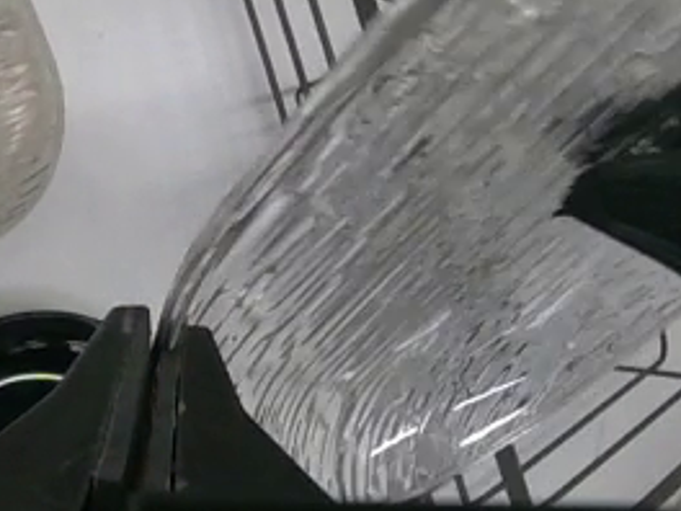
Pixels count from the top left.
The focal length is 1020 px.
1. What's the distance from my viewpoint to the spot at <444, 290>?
About 196 mm.
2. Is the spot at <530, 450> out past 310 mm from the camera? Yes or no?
yes
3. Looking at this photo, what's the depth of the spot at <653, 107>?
About 203 mm from the camera.
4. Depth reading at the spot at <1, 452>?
90 mm from the camera.
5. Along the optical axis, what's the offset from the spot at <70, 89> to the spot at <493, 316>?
Around -200 mm, I think.
